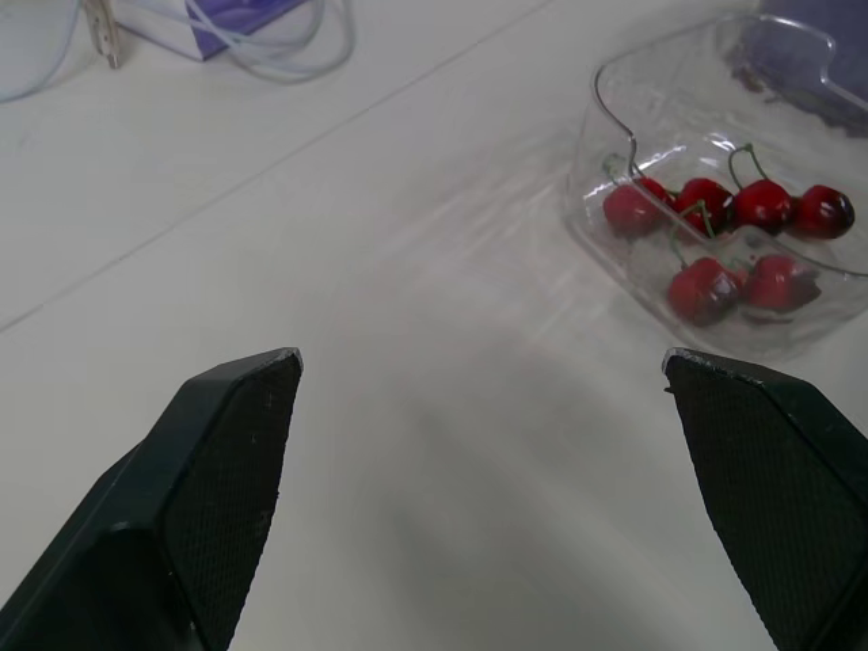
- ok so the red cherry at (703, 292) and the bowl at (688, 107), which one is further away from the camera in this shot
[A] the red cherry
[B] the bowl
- [B]
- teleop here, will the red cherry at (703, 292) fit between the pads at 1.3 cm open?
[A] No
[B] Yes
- [A]
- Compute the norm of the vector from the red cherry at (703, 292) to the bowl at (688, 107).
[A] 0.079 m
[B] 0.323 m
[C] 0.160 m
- [C]
